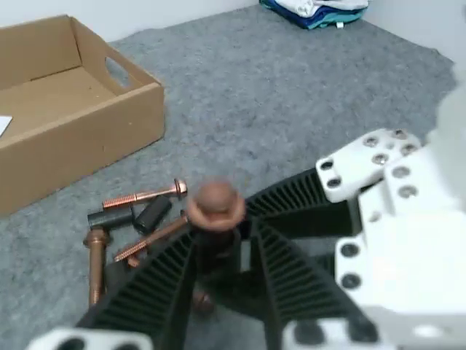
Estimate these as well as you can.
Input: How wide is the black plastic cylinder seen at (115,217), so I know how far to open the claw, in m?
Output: 0.016 m
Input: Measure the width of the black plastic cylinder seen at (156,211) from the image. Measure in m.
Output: 0.017 m
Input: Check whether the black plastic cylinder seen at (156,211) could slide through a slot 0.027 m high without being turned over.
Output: Yes
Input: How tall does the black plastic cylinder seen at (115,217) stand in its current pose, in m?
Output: 0.017 m
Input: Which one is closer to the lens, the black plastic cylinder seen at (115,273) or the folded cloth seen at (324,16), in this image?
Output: The black plastic cylinder
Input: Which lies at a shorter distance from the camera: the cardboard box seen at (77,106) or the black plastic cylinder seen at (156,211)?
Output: The black plastic cylinder
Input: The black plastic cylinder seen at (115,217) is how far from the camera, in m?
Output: 0.270 m
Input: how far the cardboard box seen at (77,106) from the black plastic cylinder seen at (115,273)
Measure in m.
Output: 0.227 m
